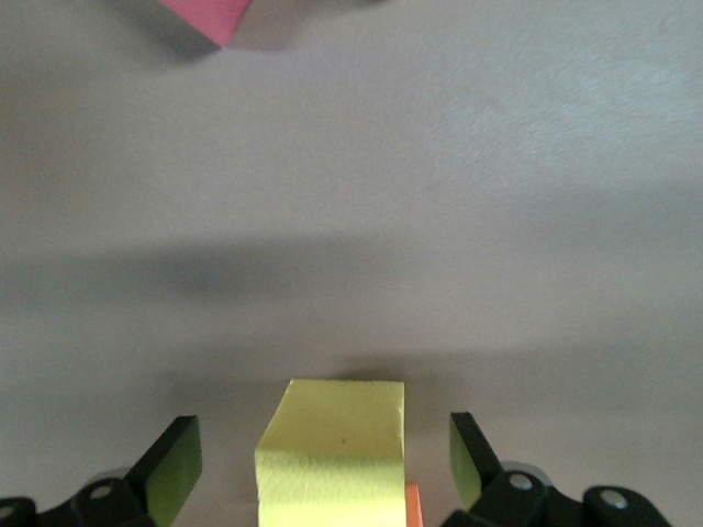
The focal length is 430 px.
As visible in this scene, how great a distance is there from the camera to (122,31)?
0.20 meters

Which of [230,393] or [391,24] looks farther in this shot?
[230,393]

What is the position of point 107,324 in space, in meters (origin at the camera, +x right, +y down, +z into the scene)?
(-0.136, 0.033, 0.232)

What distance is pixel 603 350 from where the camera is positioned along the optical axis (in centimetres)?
20.5

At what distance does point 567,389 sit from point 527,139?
0.404 ft

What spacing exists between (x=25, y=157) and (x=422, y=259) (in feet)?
0.70

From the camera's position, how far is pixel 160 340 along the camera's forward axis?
23.0 cm

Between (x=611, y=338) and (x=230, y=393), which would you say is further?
(x=230, y=393)

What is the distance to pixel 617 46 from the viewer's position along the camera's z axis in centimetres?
18.1

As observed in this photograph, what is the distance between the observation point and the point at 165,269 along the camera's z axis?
0.731ft

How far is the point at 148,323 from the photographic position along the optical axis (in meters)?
0.23

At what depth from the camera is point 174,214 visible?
217 mm

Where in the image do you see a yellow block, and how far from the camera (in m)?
[328,461], 0.157 m

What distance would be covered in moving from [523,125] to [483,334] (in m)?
0.10

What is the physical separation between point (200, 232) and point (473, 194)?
13.7cm

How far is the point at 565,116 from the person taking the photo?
0.619 ft

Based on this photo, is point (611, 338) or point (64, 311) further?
point (64, 311)

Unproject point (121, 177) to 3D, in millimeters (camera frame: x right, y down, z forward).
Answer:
(-119, -45, 217)
